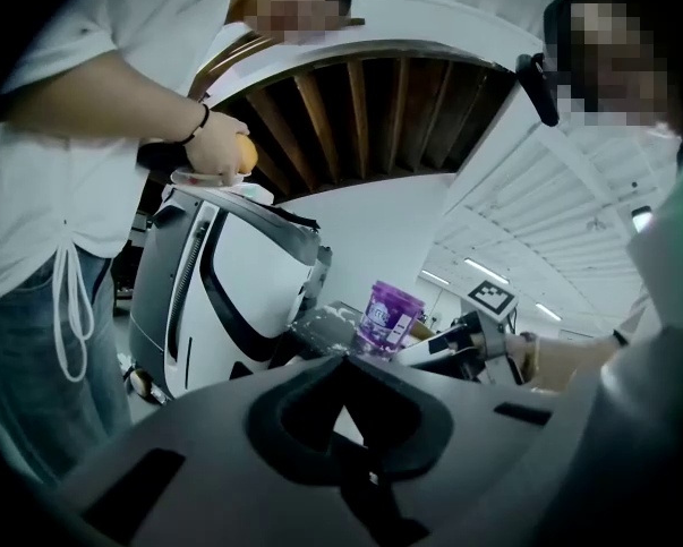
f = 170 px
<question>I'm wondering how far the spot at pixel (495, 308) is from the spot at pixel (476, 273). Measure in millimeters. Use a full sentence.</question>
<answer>Between the spot at pixel (476, 273) and the spot at pixel (495, 308), the distance is 4879 mm.</answer>
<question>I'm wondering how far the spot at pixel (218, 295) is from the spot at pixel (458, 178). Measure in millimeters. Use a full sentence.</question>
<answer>Between the spot at pixel (458, 178) and the spot at pixel (218, 295), the distance is 2172 mm.</answer>
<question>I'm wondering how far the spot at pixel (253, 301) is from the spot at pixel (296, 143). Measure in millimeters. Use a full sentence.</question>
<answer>Between the spot at pixel (296, 143) and the spot at pixel (253, 301), the distance is 1285 mm.</answer>
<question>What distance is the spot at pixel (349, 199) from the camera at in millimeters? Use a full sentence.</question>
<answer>The spot at pixel (349, 199) has a depth from the camera of 1717 mm.</answer>
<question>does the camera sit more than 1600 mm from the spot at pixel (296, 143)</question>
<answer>No.</answer>
